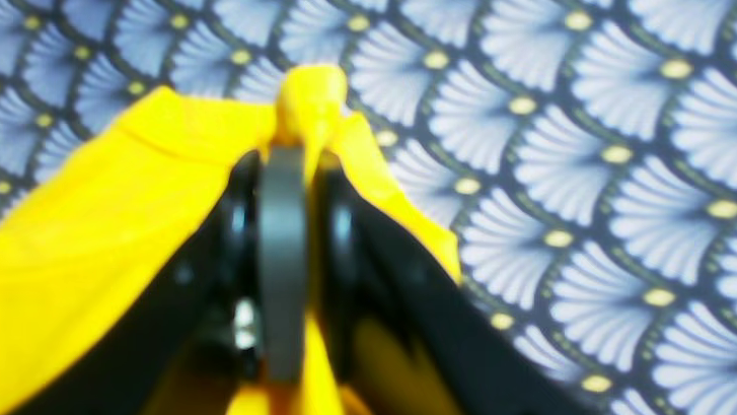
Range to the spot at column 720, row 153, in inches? 6.0 inches or so.
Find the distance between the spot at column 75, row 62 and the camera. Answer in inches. 7.5 inches.
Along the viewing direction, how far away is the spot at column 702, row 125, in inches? The spot at column 702, row 125 sits about 6.1 inches away.
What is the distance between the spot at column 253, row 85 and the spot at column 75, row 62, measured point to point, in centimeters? Roughly 7.0 centimeters.
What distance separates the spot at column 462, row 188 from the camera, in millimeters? About 162 millimeters.
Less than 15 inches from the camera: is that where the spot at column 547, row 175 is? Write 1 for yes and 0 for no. 1
